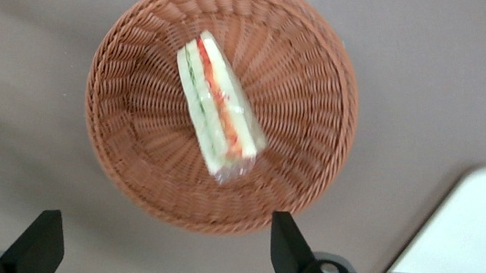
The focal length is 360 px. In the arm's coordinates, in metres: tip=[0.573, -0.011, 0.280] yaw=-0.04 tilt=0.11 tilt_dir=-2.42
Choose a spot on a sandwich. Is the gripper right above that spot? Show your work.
Sandwich: at (216, 107)
Spot straight below the gripper: (197, 111)
Offset right in the image ≈ 0.019 m
Offset up in the image ≈ 0.006 m
Image right, in the arm's axes = (cos(yaw), sin(yaw)) = (cos(-0.04), sin(-0.04)) = (0.999, -0.040)
Image up, in the arm's axes = (-sin(yaw), cos(yaw)) = (0.040, 0.999)
Move = offset right × image right + offset up × image up = 0.019 × (0.999, -0.040) + 0.006 × (0.040, 0.999) = (0.019, 0.005) m
Goal = tip + move = (0.573, -0.011) + (0.019, 0.005) = (0.592, -0.006) m
Length of the move = √(0.019² + 0.005²) = 0.01965 m
Lined up (within 0.02 m)? 0.01965 < 0.02, so yes
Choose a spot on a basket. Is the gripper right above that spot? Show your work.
Basket: at (303, 71)
Spot straight below the gripper: (197, 111)
Offset right in the image ≈ 0.117 m
Offset up in the image ≈ 0.028 m
Image right, in the arm's axes = (cos(yaw), sin(yaw)) = (cos(-0.04), sin(-0.04)) = (0.999, -0.040)
Image up, in the arm's axes = (-sin(yaw), cos(yaw)) = (0.040, 0.999)
Move = offset right × image right + offset up × image up = 0.117 × (0.999, -0.040) + 0.028 × (0.040, 0.999) = (0.118, 0.023) m
Goal = tip + move = (0.573, -0.011) + (0.118, 0.023) = (0.691, 0.012) m
Length of the move = √(0.118² + 0.023²) = 0.120 m
Lined up (within 0.02 m)? 0.120 ≥ 0.02, so no
